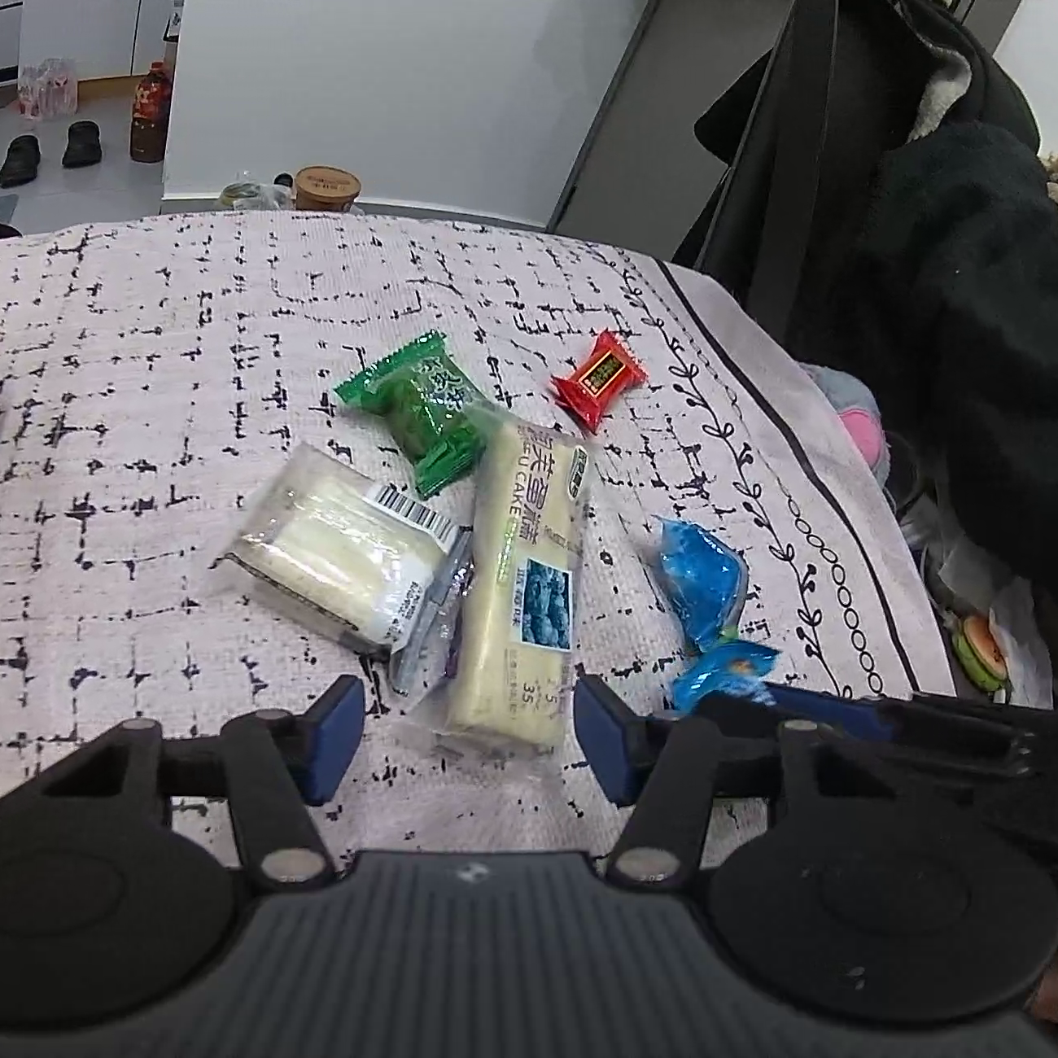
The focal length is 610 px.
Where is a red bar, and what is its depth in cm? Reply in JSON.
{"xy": [597, 379], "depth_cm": 28.6}
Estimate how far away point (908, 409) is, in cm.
31.9
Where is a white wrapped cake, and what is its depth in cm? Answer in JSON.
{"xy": [341, 546], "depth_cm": 19.0}
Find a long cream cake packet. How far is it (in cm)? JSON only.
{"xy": [528, 587], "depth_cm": 20.1}
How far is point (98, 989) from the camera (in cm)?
3.5
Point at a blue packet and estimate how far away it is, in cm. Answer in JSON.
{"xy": [699, 579], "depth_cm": 22.6}
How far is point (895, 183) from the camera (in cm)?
27.2
